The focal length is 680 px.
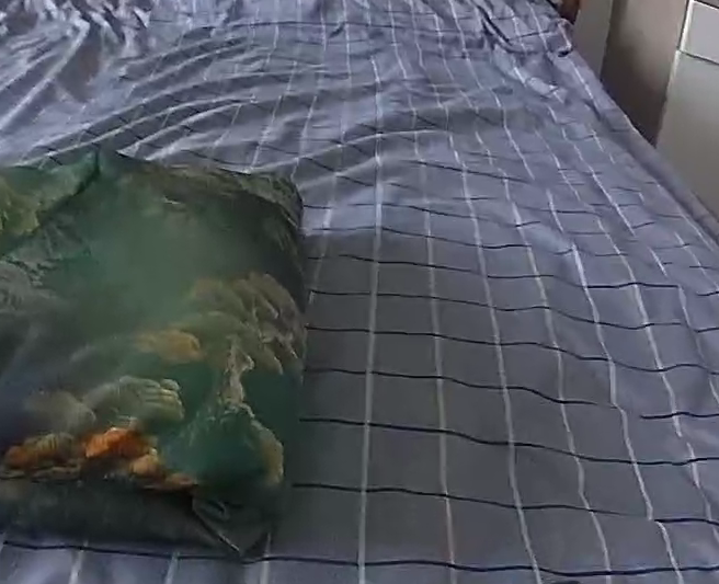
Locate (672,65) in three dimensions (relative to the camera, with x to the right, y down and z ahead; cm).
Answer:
(81.2, -59.2, 153.1)

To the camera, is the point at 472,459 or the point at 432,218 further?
the point at 432,218

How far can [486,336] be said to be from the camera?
0.520m

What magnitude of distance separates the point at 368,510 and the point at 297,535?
0.044 meters

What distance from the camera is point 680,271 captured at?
62.5 centimetres

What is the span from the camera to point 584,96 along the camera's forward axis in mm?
1178

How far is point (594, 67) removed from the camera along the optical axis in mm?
1970

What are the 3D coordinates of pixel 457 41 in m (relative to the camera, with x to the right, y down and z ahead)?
(0.217, -0.524, 1.338)

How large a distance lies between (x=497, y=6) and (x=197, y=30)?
2.115 feet

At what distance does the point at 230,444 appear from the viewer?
303 millimetres

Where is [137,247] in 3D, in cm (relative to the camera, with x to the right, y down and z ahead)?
(-12.8, -2.8, 38.0)

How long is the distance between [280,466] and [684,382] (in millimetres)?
351

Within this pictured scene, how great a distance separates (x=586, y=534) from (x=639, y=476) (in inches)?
2.83

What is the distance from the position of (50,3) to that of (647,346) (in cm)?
143.0

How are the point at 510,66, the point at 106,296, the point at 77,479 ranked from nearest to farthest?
1. the point at 77,479
2. the point at 106,296
3. the point at 510,66

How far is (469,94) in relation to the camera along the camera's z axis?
108.3cm

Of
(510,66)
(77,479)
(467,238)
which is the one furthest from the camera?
(510,66)

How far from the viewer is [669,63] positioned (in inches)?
61.04

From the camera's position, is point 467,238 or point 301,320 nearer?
point 301,320

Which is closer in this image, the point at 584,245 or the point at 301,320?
the point at 301,320

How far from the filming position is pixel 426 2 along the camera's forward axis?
138.3 cm

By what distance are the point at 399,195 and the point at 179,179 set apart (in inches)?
11.26

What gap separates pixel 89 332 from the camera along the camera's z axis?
0.315 meters
